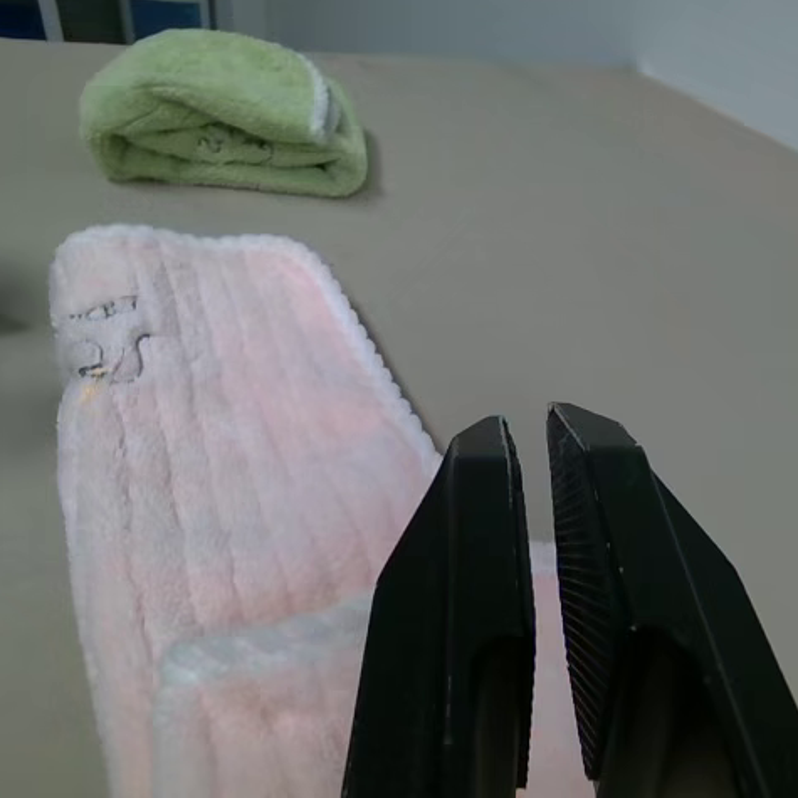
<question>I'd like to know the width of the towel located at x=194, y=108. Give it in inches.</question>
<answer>The towel located at x=194, y=108 is approximately 6.2 inches in width.</answer>
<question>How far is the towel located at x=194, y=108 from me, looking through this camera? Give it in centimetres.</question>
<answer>The z-distance from the camera to the towel located at x=194, y=108 is 36.9 centimetres.</answer>
